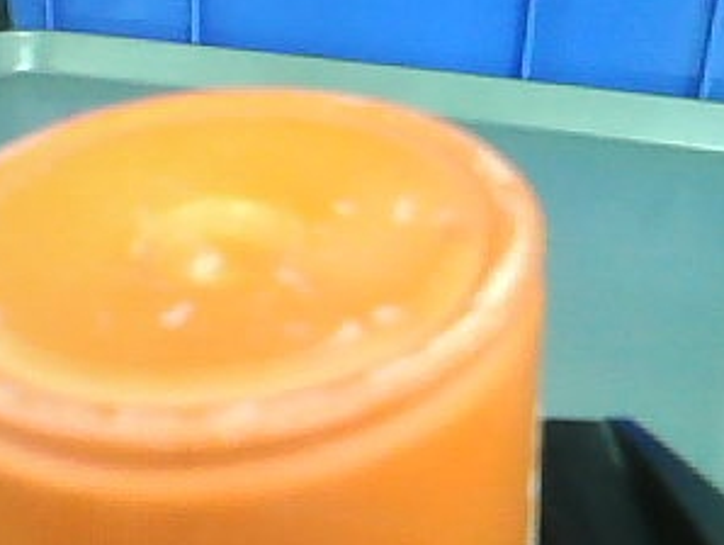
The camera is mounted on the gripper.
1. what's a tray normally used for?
it's for holding or carrying things.
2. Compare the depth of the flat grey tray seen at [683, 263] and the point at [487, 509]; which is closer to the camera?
point at [487, 509]
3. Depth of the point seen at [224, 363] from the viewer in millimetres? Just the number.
74
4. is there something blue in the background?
yes, along the top
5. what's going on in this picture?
a blurry close-up of a round orange object, maybe an upturned cup or a container, in front of a grey-green surface with a raised edge, with blue panels behind it and something black at the lower right.
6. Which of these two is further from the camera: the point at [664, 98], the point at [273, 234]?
point at [664, 98]
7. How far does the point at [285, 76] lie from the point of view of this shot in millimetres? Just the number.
496
